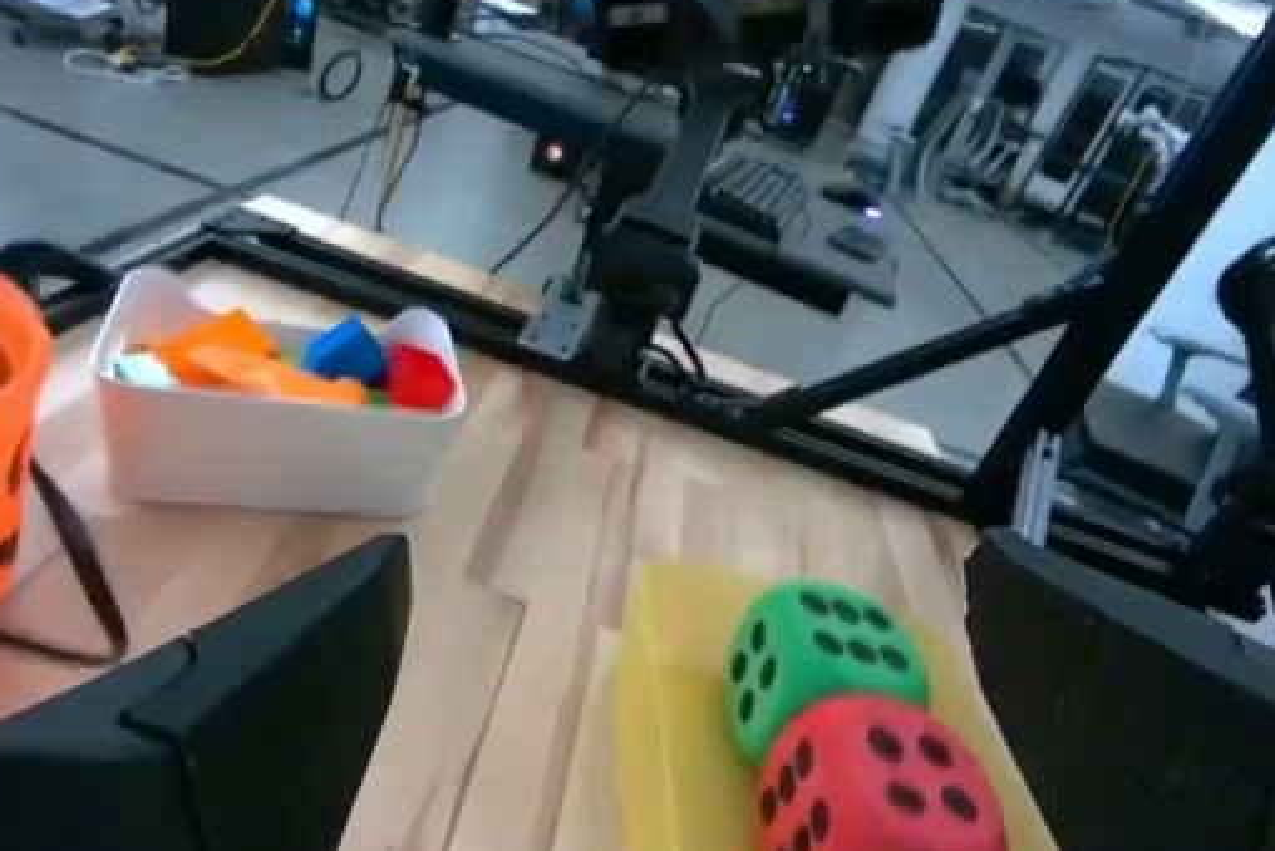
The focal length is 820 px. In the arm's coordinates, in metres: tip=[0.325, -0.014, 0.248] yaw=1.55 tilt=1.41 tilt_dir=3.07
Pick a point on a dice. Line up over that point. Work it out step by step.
Dice: pixel (879, 799)
Going straight down, the gripper lands: below the picture
Gap right in the picture ≈ 0.159 m
Gap up in the picture ≈ 0.122 m
Picture right, in the arm's axes = (cos(yaw), sin(yaw)) = (cos(1.55), sin(1.55)) = (0.021, 1.000)
Picture up, in the arm's axes = (-sin(yaw), cos(yaw)) = (-1.000, 0.021)
Move = gap right × picture right + gap up × picture up = 0.159 × (0.021, 1.000) + 0.122 × (-1.000, 0.021) = (-0.119, 0.162) m
Target = tip + move = (0.325, -0.014) + (-0.119, 0.162) = (0.206, 0.148) m
Distance to move = √((-0.119)² + 0.162²) = 0.201 m
Already lined up (within 0.02 m)? 0.201 ≥ 0.02, so no
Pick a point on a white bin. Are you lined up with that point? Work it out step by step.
White bin: pixel (209, 448)
Going straight down, the gripper lands: below the picture
Gap right in the picture ≈ -0.170 m
Gap up in the picture ≈ 0.289 m
Picture right, in the arm's axes = (cos(yaw), sin(yaw)) = (cos(1.55), sin(1.55)) = (0.021, 1.000)
Picture up, in the arm's axes = (-sin(yaw), cos(yaw)) = (-1.000, 0.021)
Move = gap right × picture right + gap up × picture up = -0.170 × (0.021, 1.000) + 0.289 × (-1.000, 0.021) = (-0.293, -0.164) m
Target = tip + move = (0.325, -0.014) + (-0.293, -0.164) = (0.032, -0.178) m
Distance to move = √((-0.293)² + (-0.164)²) = 0.336 m
Lined up (within 0.02 m)? 0.336 ≥ 0.02, so no
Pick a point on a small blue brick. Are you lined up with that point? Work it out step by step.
Small blue brick: pixel (347, 352)
Going straight down, the gripper lands: below the picture
Gap right in the picture ≈ -0.126 m
Gap up in the picture ≈ 0.381 m
Picture right, in the arm's axes = (cos(yaw), sin(yaw)) = (cos(1.55), sin(1.55)) = (0.021, 1.000)
Picture up, in the arm's axes = (-sin(yaw), cos(yaw)) = (-1.000, 0.021)
Move = gap right × picture right + gap up × picture up = -0.126 × (0.021, 1.000) + 0.381 × (-1.000, 0.021) = (-0.384, -0.118) m
Target = tip + move = (0.325, -0.014) + (-0.384, -0.118) = (-0.059, -0.132) m
Distance to move = √((-0.384)² + (-0.118)²) = 0.402 m
Lined up (within 0.02 m)? 0.402 ≥ 0.02, so no
